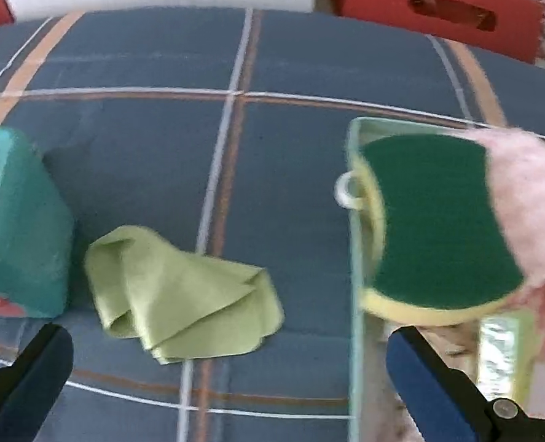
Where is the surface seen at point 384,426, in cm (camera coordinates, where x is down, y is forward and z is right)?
(10.3, 16.6, 6.0)

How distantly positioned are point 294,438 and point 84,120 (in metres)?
0.254

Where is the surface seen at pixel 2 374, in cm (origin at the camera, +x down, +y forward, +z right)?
(3.7, 6.8, -6.3)

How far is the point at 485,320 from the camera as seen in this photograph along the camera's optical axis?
14.4cm

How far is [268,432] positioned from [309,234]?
11.2 cm

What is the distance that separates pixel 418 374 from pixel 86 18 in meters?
0.431

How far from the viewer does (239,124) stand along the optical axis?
0.845 ft

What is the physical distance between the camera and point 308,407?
17.0 cm

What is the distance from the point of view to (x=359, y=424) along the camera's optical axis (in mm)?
144

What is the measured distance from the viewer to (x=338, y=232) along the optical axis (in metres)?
0.220

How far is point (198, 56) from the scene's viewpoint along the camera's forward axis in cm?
29.6

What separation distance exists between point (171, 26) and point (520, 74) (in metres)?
0.382

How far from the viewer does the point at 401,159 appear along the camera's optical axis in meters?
0.183

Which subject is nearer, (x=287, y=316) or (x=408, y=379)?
(x=408, y=379)

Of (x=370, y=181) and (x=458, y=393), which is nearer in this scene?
(x=458, y=393)

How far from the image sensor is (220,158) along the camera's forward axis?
0.241 metres

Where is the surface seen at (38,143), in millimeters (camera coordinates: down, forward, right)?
(-58, 239, -173)

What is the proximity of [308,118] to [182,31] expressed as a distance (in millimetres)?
159

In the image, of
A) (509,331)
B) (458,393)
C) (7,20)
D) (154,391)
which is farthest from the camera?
(7,20)

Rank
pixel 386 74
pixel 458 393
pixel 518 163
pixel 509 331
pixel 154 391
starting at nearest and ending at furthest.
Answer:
pixel 458 393 < pixel 509 331 < pixel 154 391 < pixel 518 163 < pixel 386 74

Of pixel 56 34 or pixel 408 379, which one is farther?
pixel 56 34

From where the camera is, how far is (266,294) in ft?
0.642

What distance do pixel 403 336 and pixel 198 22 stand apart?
33.7 centimetres
